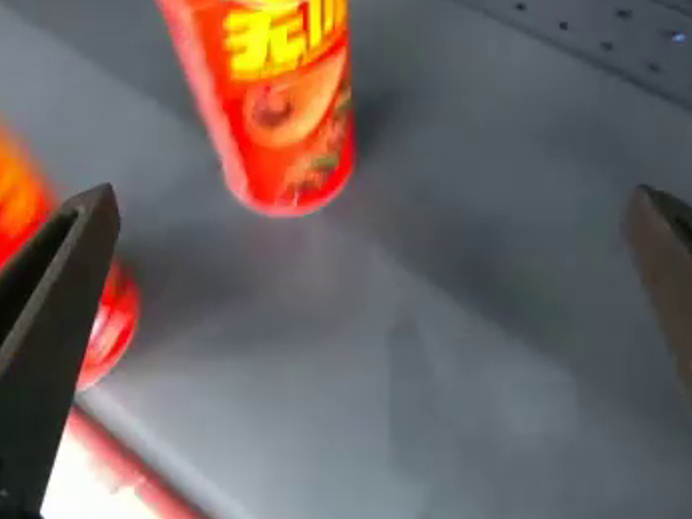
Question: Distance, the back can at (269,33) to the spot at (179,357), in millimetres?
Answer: about 156 millimetres

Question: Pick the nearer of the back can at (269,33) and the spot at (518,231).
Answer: the back can at (269,33)

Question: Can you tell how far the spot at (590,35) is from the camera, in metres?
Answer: about 0.35 metres

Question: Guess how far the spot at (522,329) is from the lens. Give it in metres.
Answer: about 0.30 metres

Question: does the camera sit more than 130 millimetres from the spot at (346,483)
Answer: yes

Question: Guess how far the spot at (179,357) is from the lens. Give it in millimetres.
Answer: about 300 millimetres

